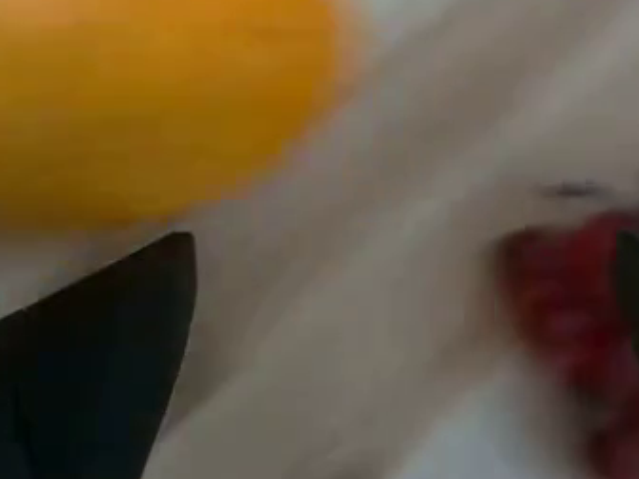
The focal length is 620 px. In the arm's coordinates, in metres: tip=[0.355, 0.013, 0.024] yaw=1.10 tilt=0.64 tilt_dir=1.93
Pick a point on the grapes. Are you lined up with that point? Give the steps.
Grapes: at (571, 287)
Spot straight below the gripper: (326, 251)
Offset right in the image ≈ 0.064 m
Offset up in the image ≈ -0.012 m
Image right, in the arm's axes = (cos(yaw), sin(yaw)) = (cos(1.10), sin(1.10)) = (0.454, 0.891)
Image up, in the arm's axes = (-sin(yaw), cos(yaw)) = (-0.891, 0.454)
Move = offset right × image right + offset up × image up = 0.064 × (0.454, 0.891) + (-0.012) × (-0.891, 0.454) = (0.040, 0.052) m
Goal = tip + move = (0.355, 0.013) + (0.040, 0.052) = (0.395, 0.065) m
Distance to move = √(0.040² + 0.052²) = 0.066 m
Lined up (within 0.02 m)? 0.066 ≥ 0.02, so no
